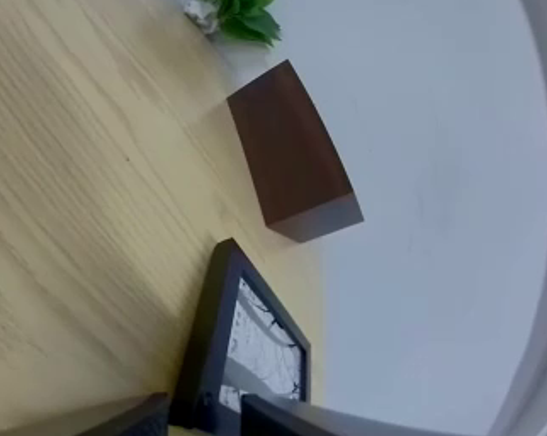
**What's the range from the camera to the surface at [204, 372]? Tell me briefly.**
Roughly 0.106 meters from the viewpoint.

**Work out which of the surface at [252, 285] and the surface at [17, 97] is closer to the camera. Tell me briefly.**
The surface at [17, 97], I think.

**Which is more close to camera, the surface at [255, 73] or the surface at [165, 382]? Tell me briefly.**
The surface at [165, 382] is nearer the lens.

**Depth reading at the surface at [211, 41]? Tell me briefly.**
The camera is 0.458 meters from the surface at [211, 41].

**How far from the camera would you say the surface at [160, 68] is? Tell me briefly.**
Around 0.220 meters.

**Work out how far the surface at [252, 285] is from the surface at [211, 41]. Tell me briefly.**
About 0.500 meters apart.

